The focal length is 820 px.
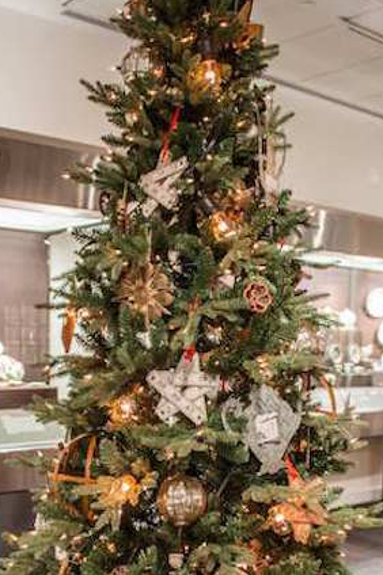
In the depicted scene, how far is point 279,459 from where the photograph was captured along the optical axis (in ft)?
5.55

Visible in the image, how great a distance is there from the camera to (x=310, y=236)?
16.7 ft

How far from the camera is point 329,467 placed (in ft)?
5.96

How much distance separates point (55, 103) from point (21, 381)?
1630 mm

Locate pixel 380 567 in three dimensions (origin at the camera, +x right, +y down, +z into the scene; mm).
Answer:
(1103, 1618, 4527)

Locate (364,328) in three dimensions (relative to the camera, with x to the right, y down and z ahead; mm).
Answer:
(1287, 320, 6116)

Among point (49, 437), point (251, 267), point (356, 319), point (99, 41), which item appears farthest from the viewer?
point (356, 319)

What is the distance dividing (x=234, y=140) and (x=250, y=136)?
0.06 metres

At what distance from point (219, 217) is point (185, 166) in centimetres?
14

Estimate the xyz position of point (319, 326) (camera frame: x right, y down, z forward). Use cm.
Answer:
(29, 9, 184)

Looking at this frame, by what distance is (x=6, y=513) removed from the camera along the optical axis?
12.2ft

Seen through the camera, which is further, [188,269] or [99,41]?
[99,41]

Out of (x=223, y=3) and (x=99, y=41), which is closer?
(x=223, y=3)

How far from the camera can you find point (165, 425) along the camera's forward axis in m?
1.66

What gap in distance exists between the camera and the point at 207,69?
1.81 metres

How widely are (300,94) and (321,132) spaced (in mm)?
339

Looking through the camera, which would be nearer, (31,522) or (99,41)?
(31,522)

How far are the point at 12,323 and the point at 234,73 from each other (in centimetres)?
239

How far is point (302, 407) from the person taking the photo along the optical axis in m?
1.79

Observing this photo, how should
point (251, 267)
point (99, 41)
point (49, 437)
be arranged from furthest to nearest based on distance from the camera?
point (99, 41) > point (49, 437) > point (251, 267)

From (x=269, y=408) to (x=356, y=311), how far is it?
448 centimetres

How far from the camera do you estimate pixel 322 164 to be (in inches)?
241

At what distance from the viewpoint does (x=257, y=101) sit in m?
1.94
